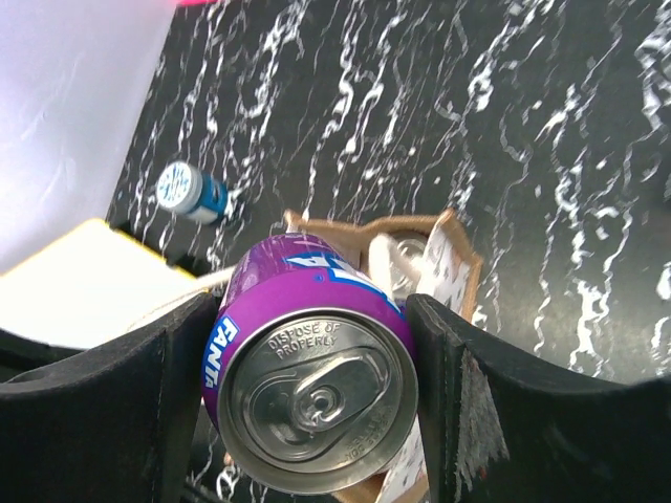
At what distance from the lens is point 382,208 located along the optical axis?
47.4 cm

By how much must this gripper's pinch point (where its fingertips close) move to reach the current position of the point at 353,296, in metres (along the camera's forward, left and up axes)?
(-0.037, -0.013, 0.006)

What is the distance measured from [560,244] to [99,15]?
0.726 metres

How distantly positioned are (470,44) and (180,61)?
1.579 feet

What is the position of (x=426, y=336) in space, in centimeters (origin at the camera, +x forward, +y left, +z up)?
(11.9, -2.6, -2.4)

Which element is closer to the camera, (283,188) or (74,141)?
(283,188)

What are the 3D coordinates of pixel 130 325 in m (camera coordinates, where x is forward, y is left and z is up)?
(0.488, 0.245, -0.083)

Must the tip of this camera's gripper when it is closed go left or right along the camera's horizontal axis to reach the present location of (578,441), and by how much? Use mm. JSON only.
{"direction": "right", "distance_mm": 40}

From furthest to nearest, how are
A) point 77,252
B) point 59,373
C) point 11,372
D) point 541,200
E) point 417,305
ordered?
point 77,252
point 541,200
point 11,372
point 417,305
point 59,373

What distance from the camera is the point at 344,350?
0.350 feet

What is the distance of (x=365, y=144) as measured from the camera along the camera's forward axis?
0.503 m

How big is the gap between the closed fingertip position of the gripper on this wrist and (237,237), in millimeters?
426

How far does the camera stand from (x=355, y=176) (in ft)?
1.631

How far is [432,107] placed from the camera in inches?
18.71

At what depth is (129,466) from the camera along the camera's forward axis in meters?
0.082

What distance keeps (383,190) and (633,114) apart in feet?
0.825

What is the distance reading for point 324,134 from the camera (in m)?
0.531

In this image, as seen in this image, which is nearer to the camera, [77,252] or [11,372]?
[11,372]

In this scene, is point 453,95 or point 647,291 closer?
point 647,291

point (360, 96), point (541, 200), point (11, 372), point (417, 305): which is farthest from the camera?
point (360, 96)

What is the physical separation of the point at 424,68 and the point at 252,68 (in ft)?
0.882

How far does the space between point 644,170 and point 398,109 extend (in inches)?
10.16

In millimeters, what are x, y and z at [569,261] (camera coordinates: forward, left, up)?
(380, -217, -6)

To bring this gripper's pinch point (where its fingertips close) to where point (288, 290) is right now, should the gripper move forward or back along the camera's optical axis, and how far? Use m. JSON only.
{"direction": "back", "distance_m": 0.037}

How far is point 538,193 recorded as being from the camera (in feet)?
1.329

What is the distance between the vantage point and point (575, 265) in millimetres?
377

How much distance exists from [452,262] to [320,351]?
0.248m
